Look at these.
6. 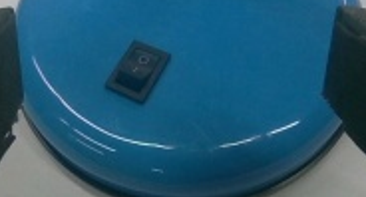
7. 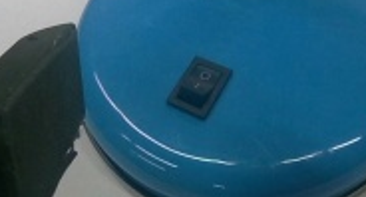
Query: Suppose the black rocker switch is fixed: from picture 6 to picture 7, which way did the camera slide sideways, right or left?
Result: Left
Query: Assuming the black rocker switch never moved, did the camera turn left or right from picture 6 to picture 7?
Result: Left
